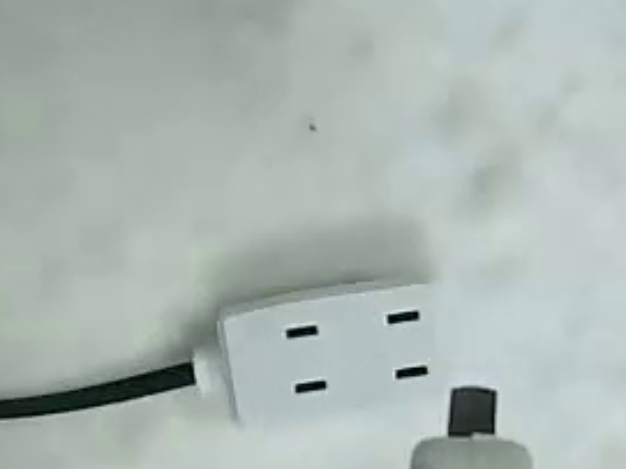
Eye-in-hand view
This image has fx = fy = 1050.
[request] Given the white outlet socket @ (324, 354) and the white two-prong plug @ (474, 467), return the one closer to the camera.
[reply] the white two-prong plug
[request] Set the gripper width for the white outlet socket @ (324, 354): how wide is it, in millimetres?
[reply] 30 millimetres
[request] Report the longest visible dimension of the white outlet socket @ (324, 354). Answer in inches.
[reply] 2.0 inches
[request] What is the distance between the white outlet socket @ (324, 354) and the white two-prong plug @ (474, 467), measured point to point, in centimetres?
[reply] 11.8 centimetres
